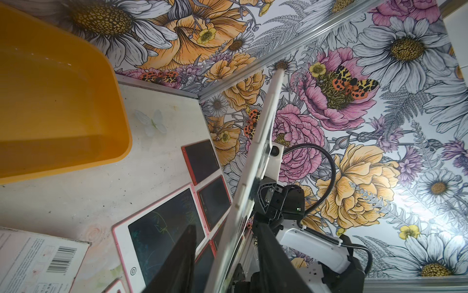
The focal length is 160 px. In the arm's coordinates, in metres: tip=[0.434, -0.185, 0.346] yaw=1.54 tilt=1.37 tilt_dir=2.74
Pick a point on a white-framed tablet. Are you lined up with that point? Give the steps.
White-framed tablet: pixel (147, 234)
Going straight down, the gripper lands at: (14, 262)
Offset right in the picture ≈ 0.194 m
Offset up in the picture ≈ 0.066 m
Picture right, in the arm's axes = (cos(yaw), sin(yaw)) = (cos(1.54), sin(1.54)) = (0.031, 1.000)
Picture up, in the arm's axes = (-sin(yaw), cos(yaw)) = (-1.000, 0.031)
Move = offset right × picture right + offset up × picture up = 0.194 × (0.031, 1.000) + 0.066 × (-1.000, 0.031) = (-0.060, 0.196) m
New position = tip + move = (0.434, -0.185) + (-0.060, 0.196) = (0.374, 0.011) m
Distance to move = √((-0.060)² + 0.196²) = 0.205 m
Lined up (within 0.02 m)? 0.205 ≥ 0.02, so no
